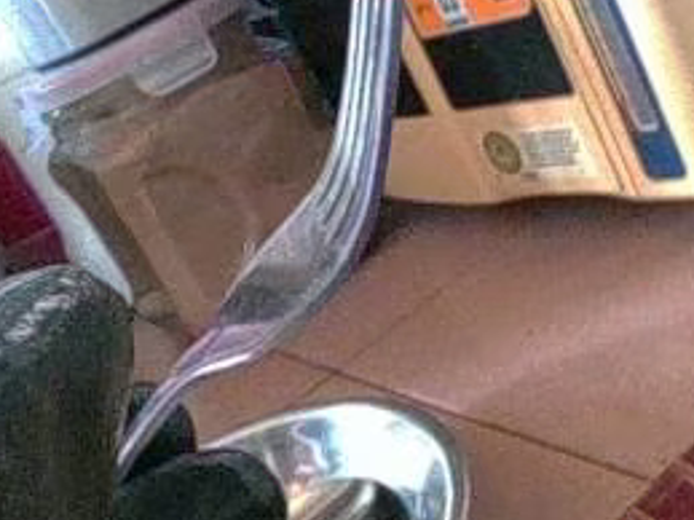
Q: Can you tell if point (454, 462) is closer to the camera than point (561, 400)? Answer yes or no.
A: yes
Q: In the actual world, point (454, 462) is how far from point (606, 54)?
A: 0.151 meters
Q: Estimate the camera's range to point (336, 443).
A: 0.329 meters
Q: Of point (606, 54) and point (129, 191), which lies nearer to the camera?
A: point (606, 54)
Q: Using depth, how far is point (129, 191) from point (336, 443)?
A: 0.190 meters
